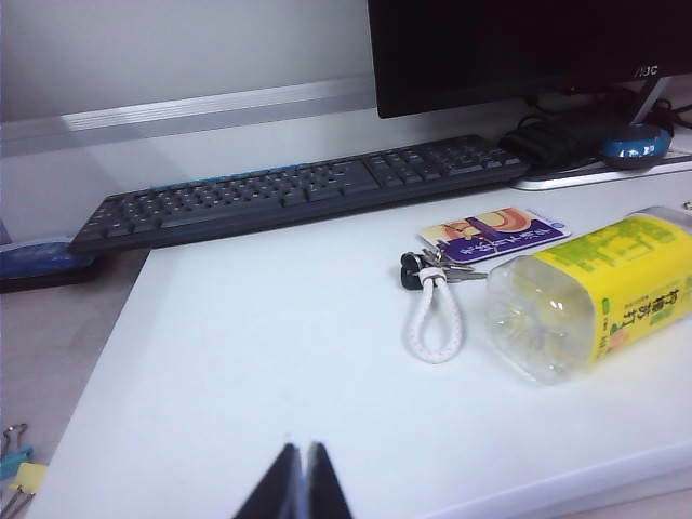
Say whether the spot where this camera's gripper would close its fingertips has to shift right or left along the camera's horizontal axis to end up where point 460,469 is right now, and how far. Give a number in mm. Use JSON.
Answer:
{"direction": "right", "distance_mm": 57}

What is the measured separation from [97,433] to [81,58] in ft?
1.428

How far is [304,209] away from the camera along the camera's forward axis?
46.8cm

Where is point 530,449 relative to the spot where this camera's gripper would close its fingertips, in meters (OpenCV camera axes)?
(0.090, 0.049, 0.133)

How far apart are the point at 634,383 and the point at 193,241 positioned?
37.4 cm

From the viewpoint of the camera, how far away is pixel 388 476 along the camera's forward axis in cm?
22.3

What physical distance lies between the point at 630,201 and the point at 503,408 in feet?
0.951

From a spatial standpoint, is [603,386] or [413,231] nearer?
[603,386]

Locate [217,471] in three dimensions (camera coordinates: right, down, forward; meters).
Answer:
(-0.065, 0.100, 0.234)

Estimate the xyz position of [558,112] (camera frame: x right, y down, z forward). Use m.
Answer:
(0.244, -0.178, 0.592)

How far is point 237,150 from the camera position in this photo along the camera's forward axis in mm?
579

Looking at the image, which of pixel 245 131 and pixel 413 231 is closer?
pixel 413 231

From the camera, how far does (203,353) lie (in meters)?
0.315

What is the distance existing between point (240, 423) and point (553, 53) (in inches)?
17.20

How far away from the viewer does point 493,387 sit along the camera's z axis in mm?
262

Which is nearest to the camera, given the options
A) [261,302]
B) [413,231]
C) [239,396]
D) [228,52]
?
[239,396]

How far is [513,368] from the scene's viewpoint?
273 millimetres

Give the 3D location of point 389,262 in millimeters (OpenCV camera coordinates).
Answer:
(28, 1, 391)

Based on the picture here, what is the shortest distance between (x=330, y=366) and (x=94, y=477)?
0.130 m

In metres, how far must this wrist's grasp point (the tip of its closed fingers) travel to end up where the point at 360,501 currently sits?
0.137

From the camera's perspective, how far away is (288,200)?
0.475 m

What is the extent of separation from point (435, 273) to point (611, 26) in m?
0.324

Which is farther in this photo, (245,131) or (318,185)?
(245,131)

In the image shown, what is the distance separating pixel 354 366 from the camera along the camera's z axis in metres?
0.288

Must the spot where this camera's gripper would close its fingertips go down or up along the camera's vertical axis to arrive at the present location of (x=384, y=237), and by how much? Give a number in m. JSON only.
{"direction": "up", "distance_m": 0.059}

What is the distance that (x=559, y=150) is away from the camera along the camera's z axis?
0.516 metres

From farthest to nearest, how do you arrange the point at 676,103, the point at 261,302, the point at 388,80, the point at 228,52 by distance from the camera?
the point at 676,103 → the point at 228,52 → the point at 388,80 → the point at 261,302
